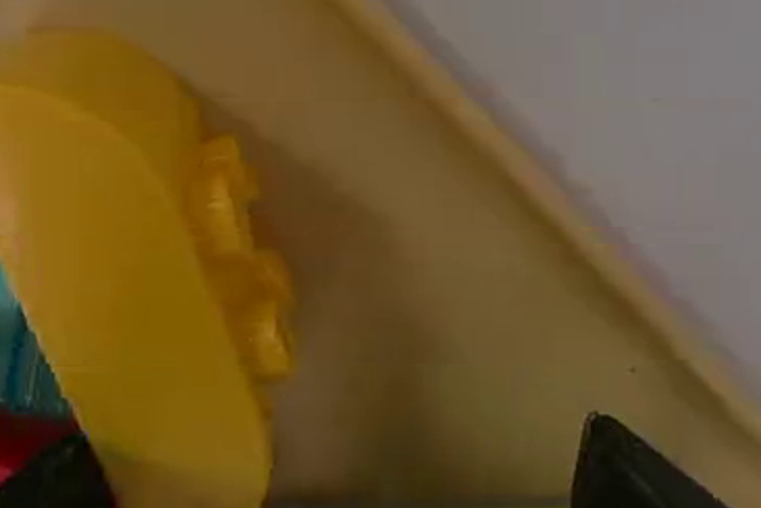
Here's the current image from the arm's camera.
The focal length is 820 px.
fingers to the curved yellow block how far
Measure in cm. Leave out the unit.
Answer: 3.6
